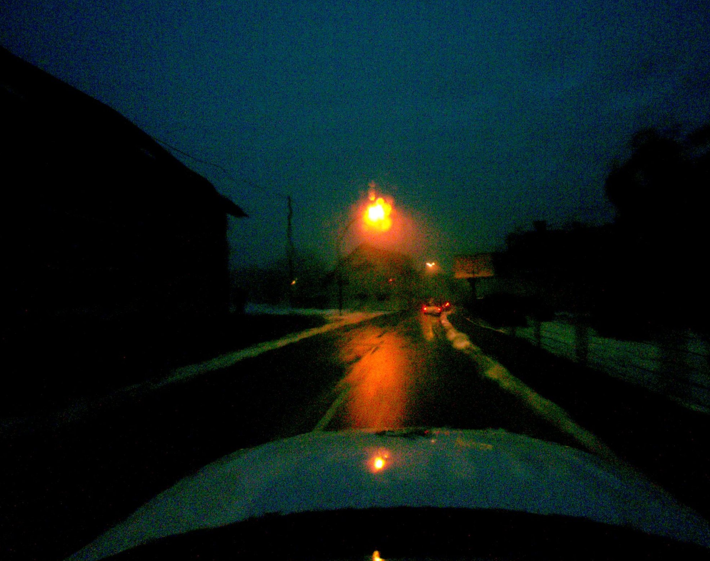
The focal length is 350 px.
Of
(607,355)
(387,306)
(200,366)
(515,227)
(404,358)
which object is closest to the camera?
(607,355)

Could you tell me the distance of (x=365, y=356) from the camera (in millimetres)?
9061

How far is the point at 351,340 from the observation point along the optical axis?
1281cm

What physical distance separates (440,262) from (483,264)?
3.10 metres

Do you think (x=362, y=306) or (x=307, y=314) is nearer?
(x=307, y=314)

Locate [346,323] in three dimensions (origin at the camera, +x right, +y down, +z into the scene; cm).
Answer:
(-48, 259, 2127)

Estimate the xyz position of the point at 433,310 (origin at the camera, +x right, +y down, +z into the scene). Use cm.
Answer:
(810, 302, 3540)

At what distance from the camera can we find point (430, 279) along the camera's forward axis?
82.5ft

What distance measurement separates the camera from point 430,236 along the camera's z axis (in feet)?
81.9

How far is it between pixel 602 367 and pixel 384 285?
45.1 m

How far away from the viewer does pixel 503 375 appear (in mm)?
6141

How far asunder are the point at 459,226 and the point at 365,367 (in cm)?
1914

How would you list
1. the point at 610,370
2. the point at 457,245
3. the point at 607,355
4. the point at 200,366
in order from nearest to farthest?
the point at 610,370 < the point at 607,355 < the point at 200,366 < the point at 457,245

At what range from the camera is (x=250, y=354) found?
9.66 meters

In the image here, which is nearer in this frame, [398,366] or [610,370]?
[610,370]

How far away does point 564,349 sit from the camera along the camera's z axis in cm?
774

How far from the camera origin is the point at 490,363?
703 cm

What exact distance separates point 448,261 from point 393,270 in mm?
26021

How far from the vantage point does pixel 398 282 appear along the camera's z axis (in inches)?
1994

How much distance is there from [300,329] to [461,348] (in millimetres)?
8303

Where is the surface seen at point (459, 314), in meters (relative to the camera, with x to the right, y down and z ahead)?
(7.46, 2.42, 24.47)

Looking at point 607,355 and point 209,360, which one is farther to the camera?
point 209,360

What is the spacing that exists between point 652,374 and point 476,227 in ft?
66.0
